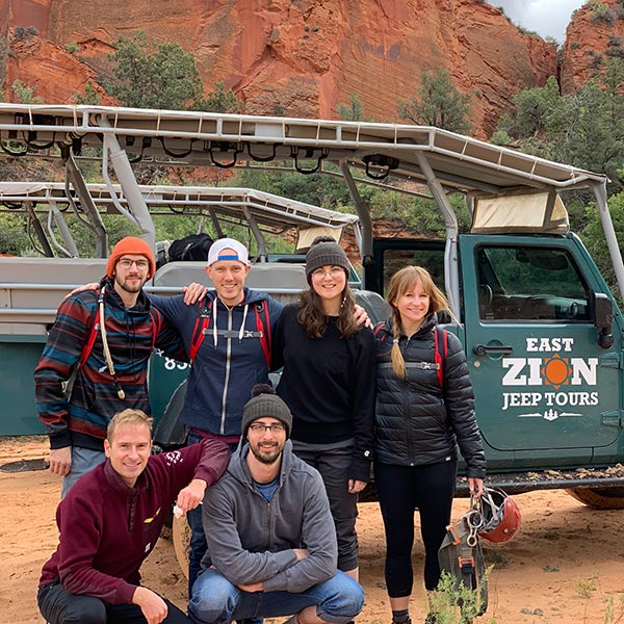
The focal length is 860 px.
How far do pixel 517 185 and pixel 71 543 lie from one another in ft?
11.5

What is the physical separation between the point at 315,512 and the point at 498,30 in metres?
57.5

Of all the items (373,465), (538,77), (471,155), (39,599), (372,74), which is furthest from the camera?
(538,77)

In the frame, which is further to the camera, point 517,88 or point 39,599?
point 517,88

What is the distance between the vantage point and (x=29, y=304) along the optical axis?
13.7ft

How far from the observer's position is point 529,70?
55.3 m

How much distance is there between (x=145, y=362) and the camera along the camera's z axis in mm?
3744

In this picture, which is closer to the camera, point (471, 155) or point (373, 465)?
point (373, 465)

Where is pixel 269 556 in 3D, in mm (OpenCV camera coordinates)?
(-162, 943, 3303)

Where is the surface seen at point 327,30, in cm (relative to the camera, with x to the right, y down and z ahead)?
(79, -1465, 4466)

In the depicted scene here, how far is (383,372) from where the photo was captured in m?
3.83

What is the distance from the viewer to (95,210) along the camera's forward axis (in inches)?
244

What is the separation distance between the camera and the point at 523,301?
196 inches

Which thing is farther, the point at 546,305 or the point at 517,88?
the point at 517,88

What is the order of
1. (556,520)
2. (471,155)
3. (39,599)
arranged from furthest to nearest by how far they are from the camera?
1. (556,520)
2. (471,155)
3. (39,599)

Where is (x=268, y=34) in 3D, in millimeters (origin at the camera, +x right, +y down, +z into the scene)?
(-2202, -14142, 43750)

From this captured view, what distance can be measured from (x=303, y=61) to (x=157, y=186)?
34735mm

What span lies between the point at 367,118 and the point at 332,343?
41178 mm

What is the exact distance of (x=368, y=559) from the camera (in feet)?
18.7

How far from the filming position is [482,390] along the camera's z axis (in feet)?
15.6

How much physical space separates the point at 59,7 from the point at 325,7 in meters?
14.1

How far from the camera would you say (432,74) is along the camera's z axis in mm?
46938

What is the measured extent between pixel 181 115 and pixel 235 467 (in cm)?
200
